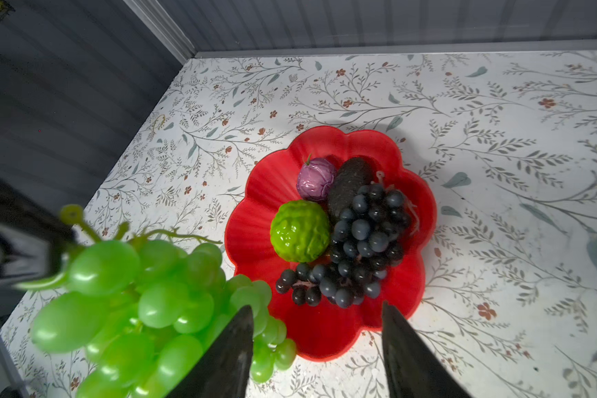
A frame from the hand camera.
which way to nudge the arm for the dark avocado at (354, 173), left or right
=> right
Side of the bright green bumpy ball at (299, 224) with respect to the end effector: left or right?
=> left
Teleop question: on the wrist feed, do I drive up or down to aim at the red flower-shaped fruit bowl at (325, 328)?
=> down
Lateral offset, tool tip to the red flower-shaped fruit bowl at (325, 328)? Report lengths in cm.
=> 0.8 to the right
In the approach direction, what's the distance between the fingertips and the dark avocado at (354, 173)? Report lengths in cm.
=> 19.1
distance gripper fingertips→the small purple fruit at (318, 173)? Report lengths in cm.
=> 20.9
Would moving the gripper 4.3 cm in its pointing direction leave it still before the red flower-shaped fruit bowl at (325, 328)? Return a boolean.
=> true
